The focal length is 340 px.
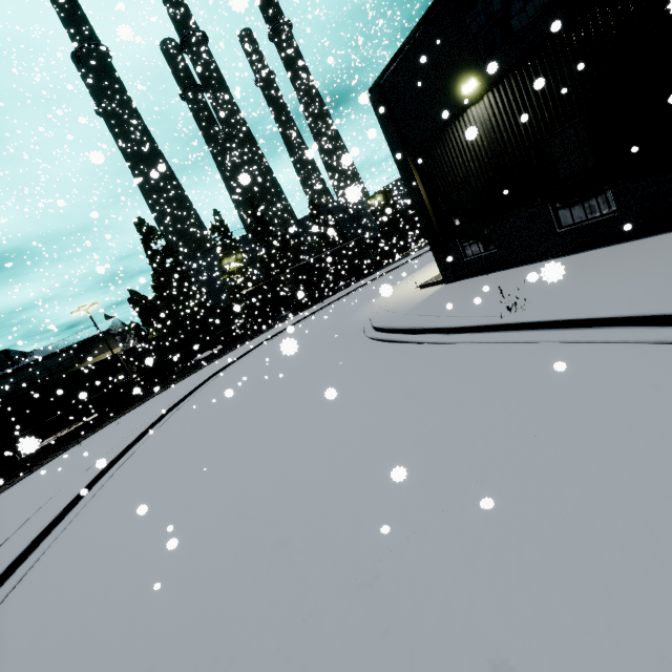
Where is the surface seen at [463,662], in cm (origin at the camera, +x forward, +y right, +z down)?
(226, 86, 220)

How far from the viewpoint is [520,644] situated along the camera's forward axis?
2.21m

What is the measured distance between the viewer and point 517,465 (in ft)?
11.9

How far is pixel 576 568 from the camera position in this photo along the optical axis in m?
2.49

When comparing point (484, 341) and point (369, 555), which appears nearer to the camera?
point (369, 555)

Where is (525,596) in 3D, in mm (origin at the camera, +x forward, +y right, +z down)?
(2453, 1384, 1905)

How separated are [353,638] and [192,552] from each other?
3101mm

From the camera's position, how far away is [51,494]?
10.8 metres

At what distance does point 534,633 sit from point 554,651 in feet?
0.45

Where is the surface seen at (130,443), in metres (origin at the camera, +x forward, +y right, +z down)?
(12.89, -7.88, 4.13)

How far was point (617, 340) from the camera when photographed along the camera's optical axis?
4.90 meters

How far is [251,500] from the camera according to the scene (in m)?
5.44

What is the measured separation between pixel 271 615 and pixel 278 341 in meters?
21.2

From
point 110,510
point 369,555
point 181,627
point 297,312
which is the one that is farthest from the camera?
point 297,312

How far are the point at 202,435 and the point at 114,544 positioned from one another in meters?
4.21

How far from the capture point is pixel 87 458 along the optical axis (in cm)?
1380

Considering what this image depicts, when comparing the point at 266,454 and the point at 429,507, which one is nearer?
the point at 429,507

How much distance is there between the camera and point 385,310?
14.5 metres

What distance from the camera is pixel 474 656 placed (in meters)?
2.26

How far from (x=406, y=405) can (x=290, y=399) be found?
4447mm

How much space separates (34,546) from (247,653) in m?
7.78

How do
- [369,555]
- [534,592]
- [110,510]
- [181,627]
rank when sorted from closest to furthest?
[534,592]
[369,555]
[181,627]
[110,510]

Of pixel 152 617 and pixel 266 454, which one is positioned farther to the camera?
pixel 266 454
